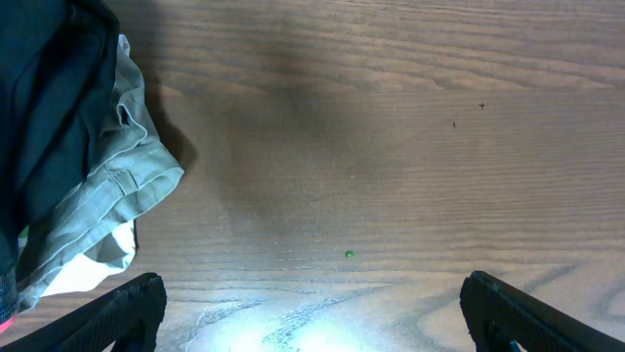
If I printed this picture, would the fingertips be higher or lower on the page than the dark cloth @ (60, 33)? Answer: lower
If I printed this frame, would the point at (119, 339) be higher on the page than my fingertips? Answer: no
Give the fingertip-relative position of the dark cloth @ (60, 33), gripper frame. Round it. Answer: 13 cm left / 7 cm up / 10 cm forward
